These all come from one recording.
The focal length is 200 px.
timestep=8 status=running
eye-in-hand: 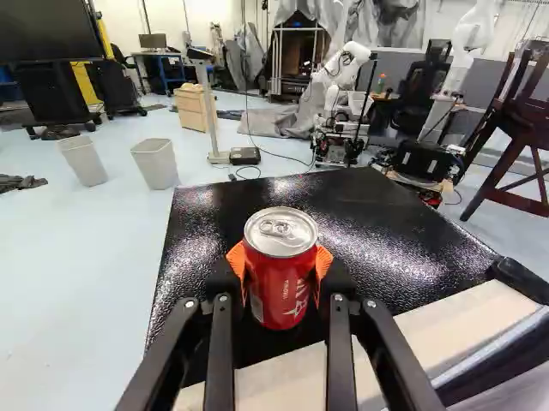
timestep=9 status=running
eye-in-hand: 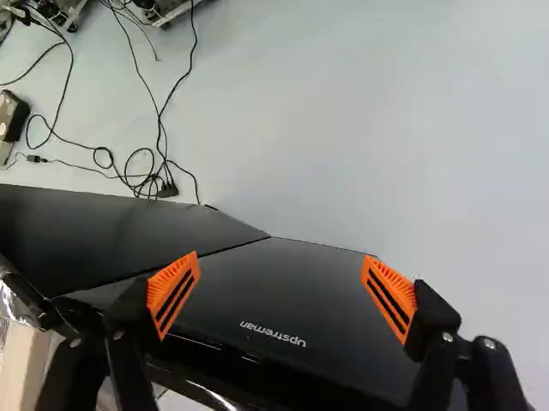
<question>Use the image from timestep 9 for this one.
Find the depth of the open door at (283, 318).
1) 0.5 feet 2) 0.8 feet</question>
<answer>2</answer>
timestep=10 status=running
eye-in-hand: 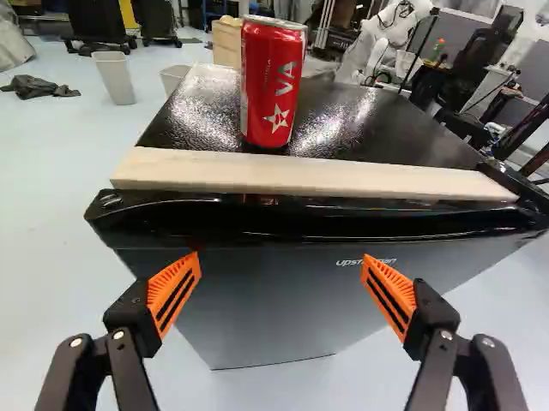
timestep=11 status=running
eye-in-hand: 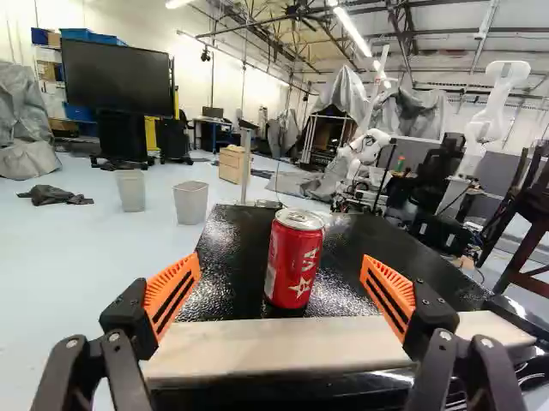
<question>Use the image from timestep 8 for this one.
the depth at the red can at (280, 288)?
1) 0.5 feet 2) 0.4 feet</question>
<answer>1</answer>
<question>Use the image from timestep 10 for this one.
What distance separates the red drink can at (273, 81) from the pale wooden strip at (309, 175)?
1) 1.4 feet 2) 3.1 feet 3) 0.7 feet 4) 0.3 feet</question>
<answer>4</answer>
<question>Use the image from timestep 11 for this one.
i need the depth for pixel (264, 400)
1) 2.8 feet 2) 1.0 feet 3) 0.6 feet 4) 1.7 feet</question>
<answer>3</answer>
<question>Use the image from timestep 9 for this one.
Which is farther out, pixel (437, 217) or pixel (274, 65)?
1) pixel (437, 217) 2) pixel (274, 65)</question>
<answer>2</answer>
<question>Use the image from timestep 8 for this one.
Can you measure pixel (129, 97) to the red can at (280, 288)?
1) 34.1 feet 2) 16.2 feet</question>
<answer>2</answer>
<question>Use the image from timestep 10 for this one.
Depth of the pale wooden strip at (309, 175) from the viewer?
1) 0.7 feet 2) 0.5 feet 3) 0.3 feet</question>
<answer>1</answer>
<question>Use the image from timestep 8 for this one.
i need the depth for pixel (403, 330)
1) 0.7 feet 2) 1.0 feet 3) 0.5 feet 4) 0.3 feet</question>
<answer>1</answer>
